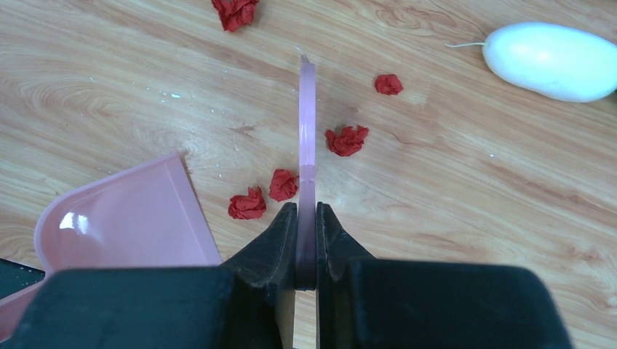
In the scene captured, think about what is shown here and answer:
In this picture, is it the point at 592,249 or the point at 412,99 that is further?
the point at 592,249

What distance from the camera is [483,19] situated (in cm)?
31.4

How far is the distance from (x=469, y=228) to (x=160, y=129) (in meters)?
0.34

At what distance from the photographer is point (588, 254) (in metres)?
0.34

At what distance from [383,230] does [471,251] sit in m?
0.10

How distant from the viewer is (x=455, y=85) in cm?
31.9

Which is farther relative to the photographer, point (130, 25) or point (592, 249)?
point (592, 249)

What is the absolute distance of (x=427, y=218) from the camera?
1.083 feet

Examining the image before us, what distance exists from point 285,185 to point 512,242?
0.26 meters

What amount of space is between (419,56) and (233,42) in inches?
7.31

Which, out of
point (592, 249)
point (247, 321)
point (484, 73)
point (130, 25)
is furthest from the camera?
point (592, 249)

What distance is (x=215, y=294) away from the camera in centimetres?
3.2

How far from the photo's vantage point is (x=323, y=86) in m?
0.31

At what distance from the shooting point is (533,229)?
0.34 metres

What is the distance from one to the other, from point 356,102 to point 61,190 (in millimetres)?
306

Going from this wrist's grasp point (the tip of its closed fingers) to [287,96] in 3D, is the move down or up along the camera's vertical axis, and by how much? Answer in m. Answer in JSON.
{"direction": "up", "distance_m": 0.094}

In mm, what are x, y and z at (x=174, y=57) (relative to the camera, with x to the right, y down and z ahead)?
(-126, -112, 301)

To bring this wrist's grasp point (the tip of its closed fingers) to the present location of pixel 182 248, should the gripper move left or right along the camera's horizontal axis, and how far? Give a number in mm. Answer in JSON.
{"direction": "left", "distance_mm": 118}

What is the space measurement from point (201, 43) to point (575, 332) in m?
0.51

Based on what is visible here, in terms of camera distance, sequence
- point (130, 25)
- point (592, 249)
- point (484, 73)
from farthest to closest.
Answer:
point (592, 249) > point (484, 73) > point (130, 25)

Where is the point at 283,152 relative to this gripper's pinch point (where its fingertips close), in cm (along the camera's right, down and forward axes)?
(-1.6, -3.9, 16.6)

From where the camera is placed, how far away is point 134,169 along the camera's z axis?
0.30m

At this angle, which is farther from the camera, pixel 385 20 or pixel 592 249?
pixel 592 249

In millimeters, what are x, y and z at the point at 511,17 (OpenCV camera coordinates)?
(211, -158, 315)

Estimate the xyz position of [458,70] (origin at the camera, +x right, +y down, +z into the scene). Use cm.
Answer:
(15.6, -10.4, 31.8)

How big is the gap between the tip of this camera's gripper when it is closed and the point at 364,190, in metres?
0.19

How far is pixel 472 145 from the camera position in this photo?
1.069 feet
